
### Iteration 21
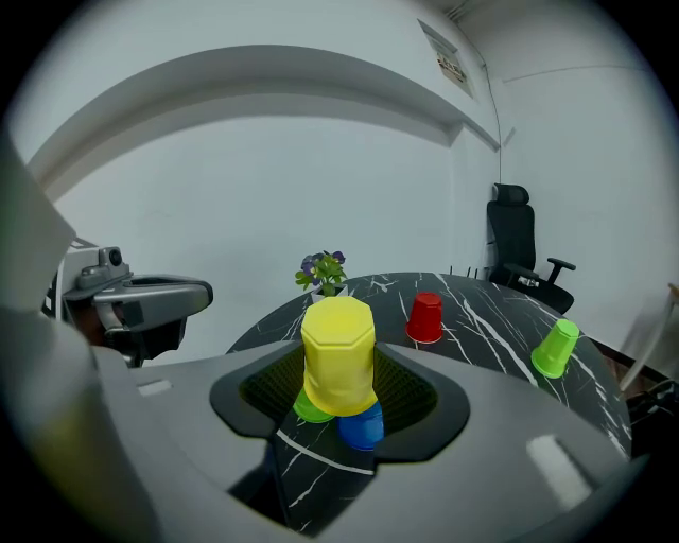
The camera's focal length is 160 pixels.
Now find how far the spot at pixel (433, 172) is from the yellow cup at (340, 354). Around 96.7 cm
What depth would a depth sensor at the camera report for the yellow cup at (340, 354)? Around 9.6 cm
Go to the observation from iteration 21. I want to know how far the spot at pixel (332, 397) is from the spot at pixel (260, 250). Around 47.5 cm
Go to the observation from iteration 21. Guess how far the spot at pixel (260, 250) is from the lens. Around 47.9 cm

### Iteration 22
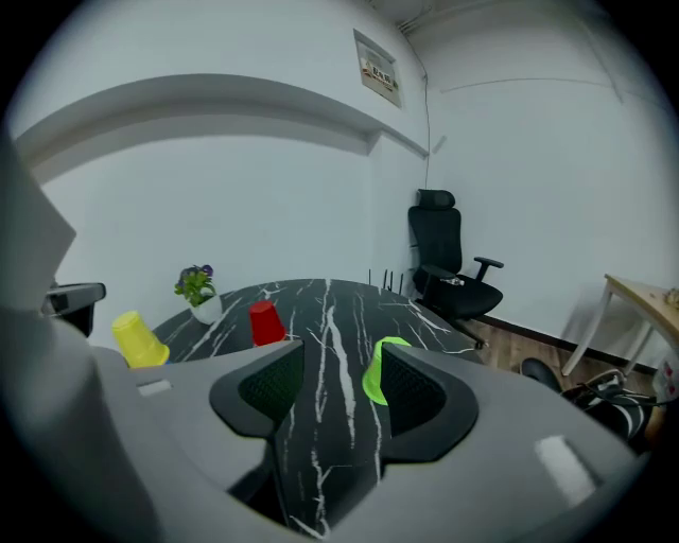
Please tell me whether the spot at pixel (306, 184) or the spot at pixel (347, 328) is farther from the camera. The spot at pixel (306, 184)
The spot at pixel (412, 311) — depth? Around 37.4 cm
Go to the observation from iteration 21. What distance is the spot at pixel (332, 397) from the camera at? Around 10.4 cm
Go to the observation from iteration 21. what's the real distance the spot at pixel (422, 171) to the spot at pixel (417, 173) Around 4.6 cm
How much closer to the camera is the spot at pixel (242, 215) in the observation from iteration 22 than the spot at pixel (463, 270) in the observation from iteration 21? 34.1 cm
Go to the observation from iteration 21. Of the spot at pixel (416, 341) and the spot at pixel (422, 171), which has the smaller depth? The spot at pixel (416, 341)
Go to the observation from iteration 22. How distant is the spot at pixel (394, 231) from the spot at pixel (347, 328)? Around 87.5 cm
